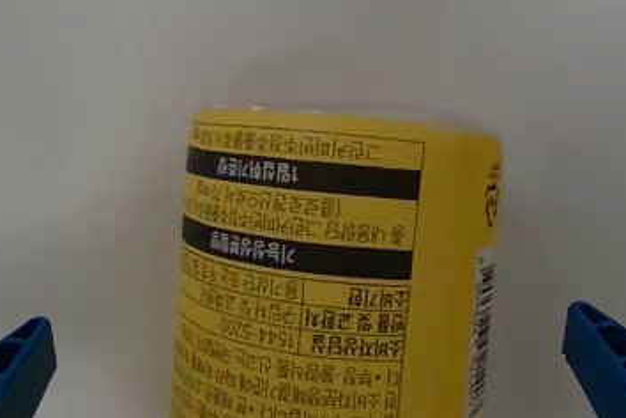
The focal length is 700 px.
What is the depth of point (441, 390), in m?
0.12
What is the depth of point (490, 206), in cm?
12.7
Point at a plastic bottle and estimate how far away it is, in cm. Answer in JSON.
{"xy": [333, 411], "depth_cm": 11.3}
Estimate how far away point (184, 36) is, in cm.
17.3
